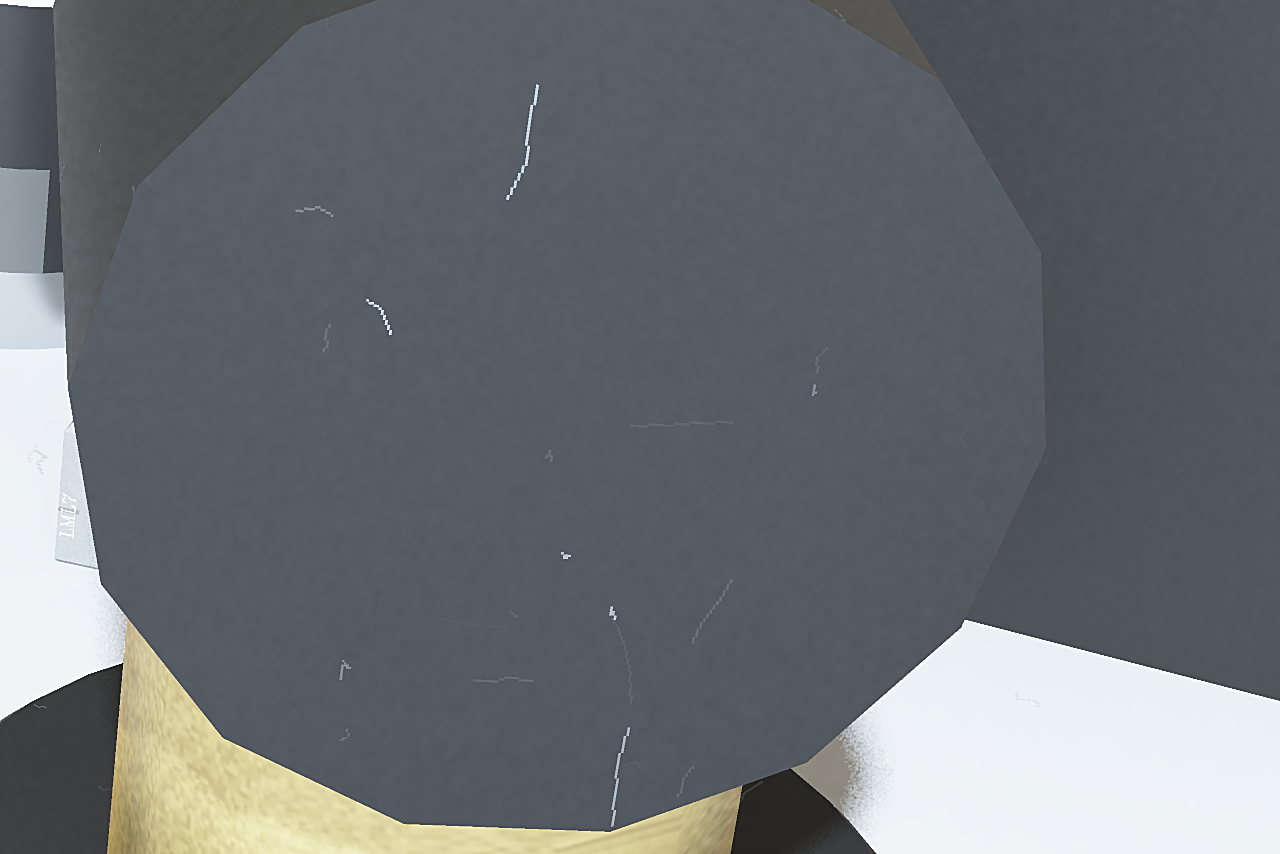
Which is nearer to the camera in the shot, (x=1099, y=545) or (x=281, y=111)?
(x=281, y=111)

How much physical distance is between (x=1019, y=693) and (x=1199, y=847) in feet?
0.15

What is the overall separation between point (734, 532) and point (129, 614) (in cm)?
6.2

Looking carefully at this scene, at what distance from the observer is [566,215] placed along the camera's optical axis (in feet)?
1.13

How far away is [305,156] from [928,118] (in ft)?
0.20

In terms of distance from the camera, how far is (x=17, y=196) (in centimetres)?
62.4

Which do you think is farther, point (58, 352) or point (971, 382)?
point (58, 352)

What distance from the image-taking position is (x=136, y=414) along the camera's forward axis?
34.6 centimetres

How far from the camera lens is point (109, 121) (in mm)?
364

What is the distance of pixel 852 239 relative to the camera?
0.35 m

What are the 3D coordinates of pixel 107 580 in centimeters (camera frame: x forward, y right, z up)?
(35.4, -5.3, -1.5)

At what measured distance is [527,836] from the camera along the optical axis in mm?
395

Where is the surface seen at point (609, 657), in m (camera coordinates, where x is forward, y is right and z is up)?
(0.367, -0.003, -0.024)

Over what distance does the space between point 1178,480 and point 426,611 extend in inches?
9.43

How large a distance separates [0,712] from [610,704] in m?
0.18

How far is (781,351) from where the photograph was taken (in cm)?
35.4

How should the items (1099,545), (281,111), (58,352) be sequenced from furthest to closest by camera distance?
(58,352) > (1099,545) > (281,111)

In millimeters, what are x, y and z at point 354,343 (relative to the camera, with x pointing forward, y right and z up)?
(346, -28, 8)

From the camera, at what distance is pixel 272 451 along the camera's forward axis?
35.0 cm

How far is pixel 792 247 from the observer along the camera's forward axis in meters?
0.35

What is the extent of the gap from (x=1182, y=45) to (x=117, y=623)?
0.19 metres

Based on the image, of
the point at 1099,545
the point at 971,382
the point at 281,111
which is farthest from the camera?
the point at 1099,545
